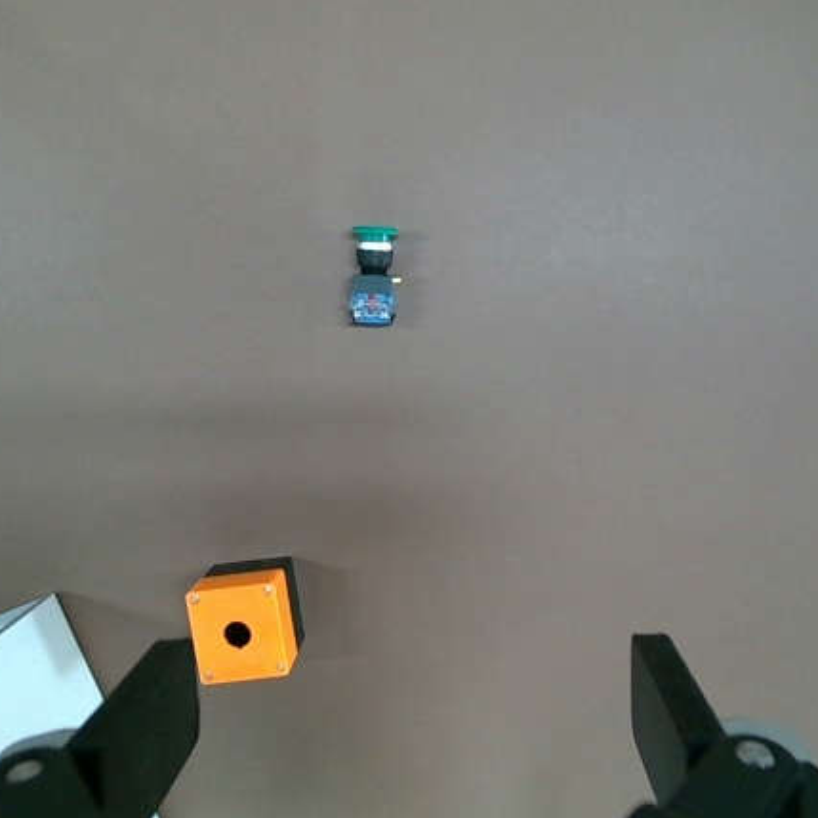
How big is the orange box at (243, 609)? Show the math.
Actual size ≈ 9.5 cm
Endpoints: (237, 563), (253, 678)
Apparent size = √((253 - 237)² + (678 - 563)²) = 116 px
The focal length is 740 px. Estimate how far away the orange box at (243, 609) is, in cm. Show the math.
Distance from the camera = focal length × actual size / apparent size = 740 × 9.5 / 116 = 60.6 cm
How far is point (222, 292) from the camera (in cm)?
61.8
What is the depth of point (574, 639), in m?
0.653
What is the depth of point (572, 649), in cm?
65.4
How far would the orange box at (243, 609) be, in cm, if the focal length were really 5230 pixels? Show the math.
Distance from the camera = focal length × actual size / apparent size = 5230 × 9.5 / 116 = 428.3 cm
